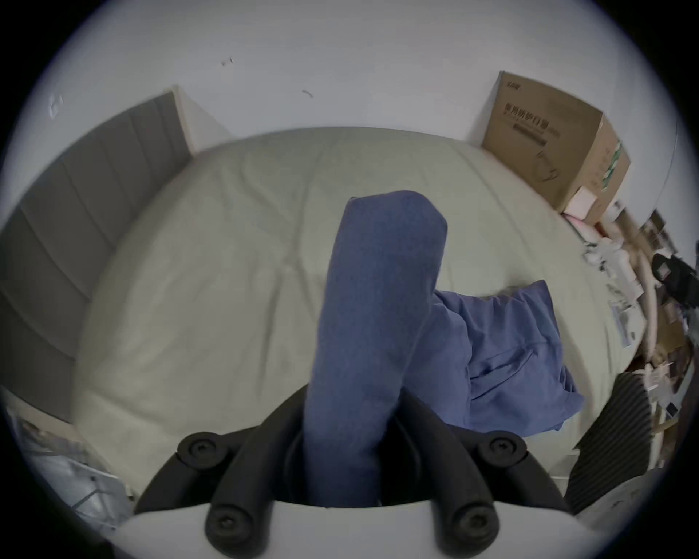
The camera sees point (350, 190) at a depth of four hundred twenty-three millimetres.
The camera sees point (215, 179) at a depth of four hundred ninety-nine millimetres.
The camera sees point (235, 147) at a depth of six hundred ninety-three millimetres.
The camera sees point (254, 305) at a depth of two hundred fifty-nine millimetres.
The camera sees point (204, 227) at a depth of three hundred sixty millimetres.
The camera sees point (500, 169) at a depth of six hundred fifty millimetres.
